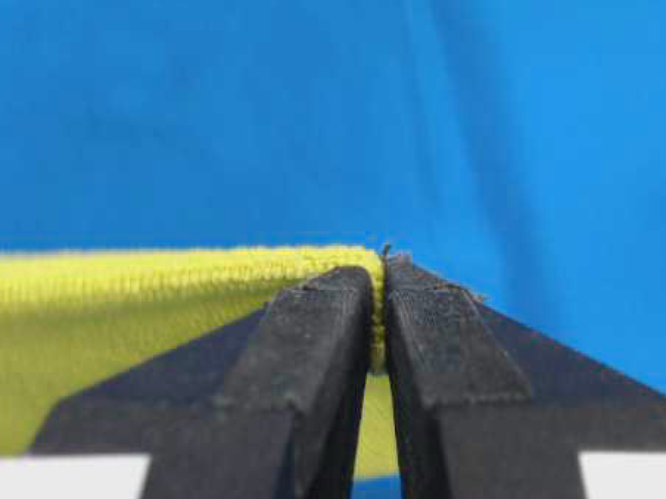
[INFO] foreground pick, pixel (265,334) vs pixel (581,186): pixel (265,334)
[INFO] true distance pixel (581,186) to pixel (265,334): 21.9 cm
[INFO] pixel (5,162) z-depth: 33.6 cm
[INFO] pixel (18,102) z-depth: 34.4 cm
